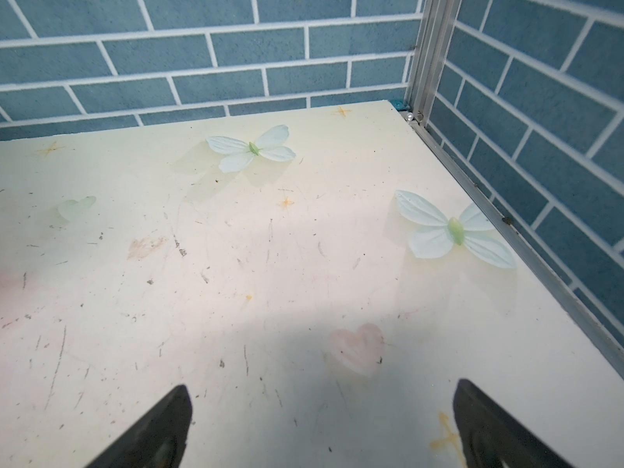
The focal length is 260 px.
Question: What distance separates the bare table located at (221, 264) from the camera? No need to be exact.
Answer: About 21 centimeters

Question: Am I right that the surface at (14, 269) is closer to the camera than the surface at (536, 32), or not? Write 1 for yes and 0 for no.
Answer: 1

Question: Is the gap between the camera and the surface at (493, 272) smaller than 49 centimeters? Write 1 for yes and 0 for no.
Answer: 1

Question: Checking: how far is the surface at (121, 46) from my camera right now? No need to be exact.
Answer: About 34 centimeters

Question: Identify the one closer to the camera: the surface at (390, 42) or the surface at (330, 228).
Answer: The surface at (330, 228)

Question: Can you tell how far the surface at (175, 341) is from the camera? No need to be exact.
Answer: About 17 centimeters

